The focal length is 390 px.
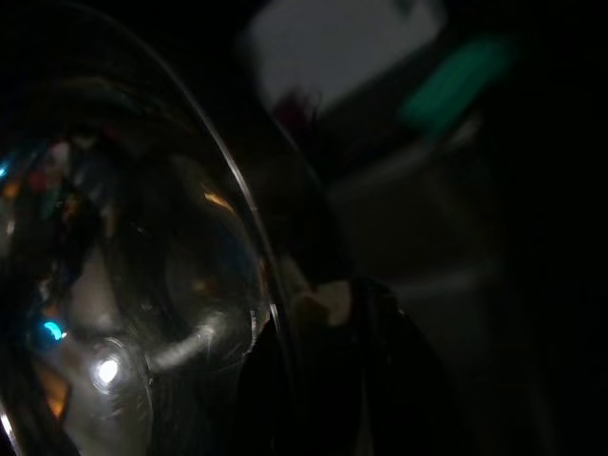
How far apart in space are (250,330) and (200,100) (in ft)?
0.25

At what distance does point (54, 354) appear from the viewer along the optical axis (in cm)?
18.0

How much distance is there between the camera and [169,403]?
156 mm

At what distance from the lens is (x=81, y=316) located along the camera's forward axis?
177 millimetres

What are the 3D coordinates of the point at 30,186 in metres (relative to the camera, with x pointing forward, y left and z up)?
(0.169, 0.123, 0.017)

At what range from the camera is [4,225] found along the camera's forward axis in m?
0.18

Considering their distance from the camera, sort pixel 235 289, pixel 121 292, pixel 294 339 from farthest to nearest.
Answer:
1. pixel 121 292
2. pixel 235 289
3. pixel 294 339

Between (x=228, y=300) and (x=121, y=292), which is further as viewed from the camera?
(x=121, y=292)

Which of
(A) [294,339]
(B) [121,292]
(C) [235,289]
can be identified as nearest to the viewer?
(A) [294,339]

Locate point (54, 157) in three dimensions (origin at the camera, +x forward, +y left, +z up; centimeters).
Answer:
(16.5, 10.9, 2.9)

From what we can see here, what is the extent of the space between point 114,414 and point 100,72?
14.4 centimetres

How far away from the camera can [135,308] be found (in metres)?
0.16

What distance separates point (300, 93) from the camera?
632mm

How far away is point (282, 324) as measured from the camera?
0.07 meters

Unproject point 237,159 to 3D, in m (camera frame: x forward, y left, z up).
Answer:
(0.072, 0.013, 0.012)

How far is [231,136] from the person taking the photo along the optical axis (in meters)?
0.07

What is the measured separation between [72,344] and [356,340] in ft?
0.52

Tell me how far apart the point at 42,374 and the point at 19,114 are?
11.9cm

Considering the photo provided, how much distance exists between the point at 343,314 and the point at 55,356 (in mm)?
168

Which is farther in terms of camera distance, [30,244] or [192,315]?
[30,244]

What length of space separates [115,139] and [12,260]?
87mm

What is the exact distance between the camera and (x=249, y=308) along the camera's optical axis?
0.401 feet

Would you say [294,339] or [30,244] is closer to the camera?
[294,339]
